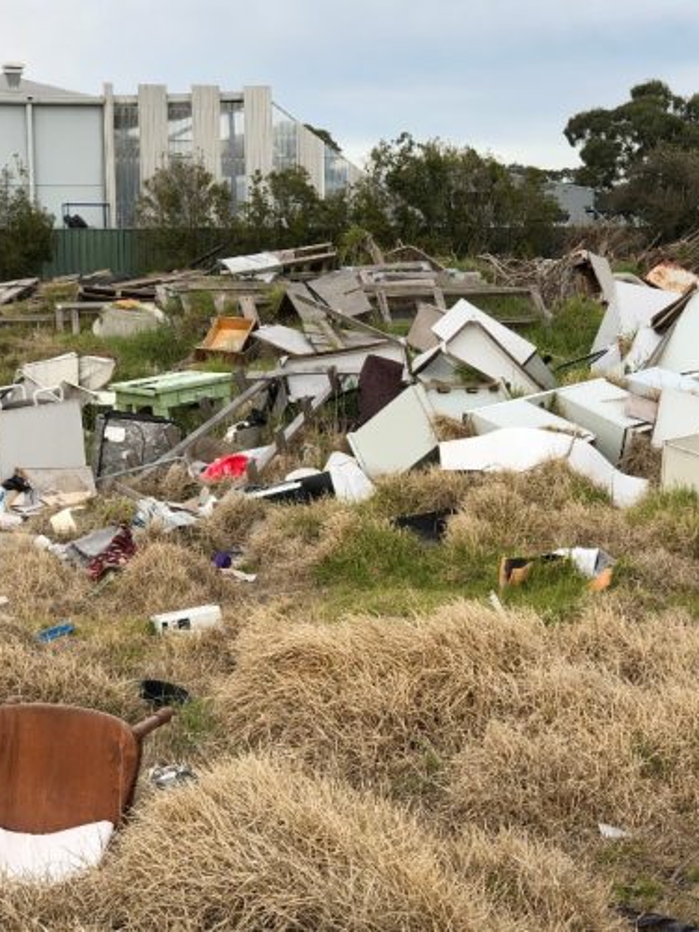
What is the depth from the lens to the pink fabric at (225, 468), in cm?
929.7
